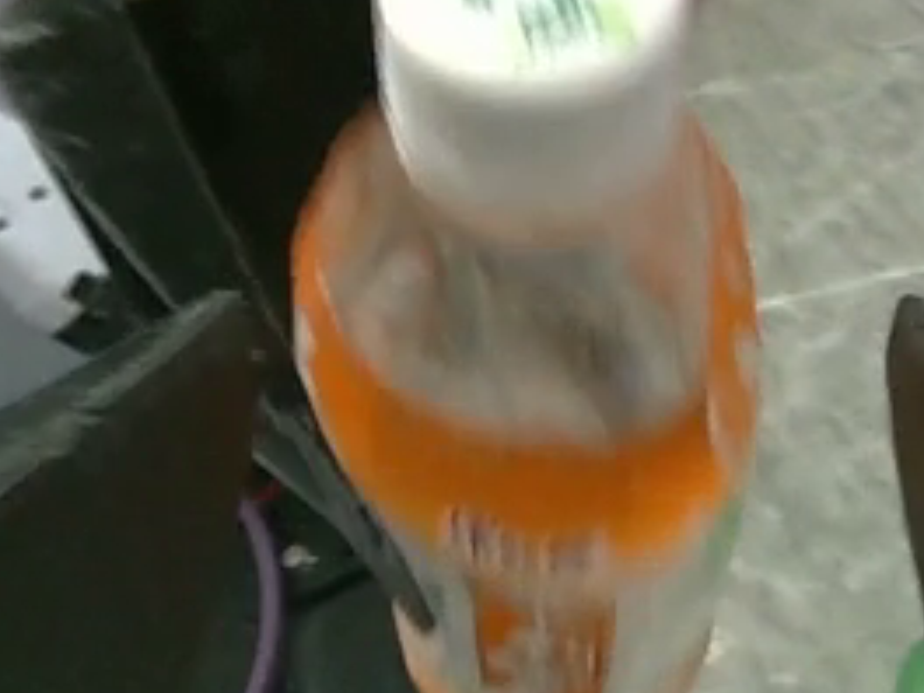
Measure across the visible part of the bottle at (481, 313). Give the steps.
Physical span: about 5.7 cm
Edge pixels: (292, 313), (754, 313)
Apparent span = 754 - 292 = 462 px
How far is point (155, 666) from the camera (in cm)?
11.6
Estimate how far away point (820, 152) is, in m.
0.635
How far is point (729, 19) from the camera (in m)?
0.717
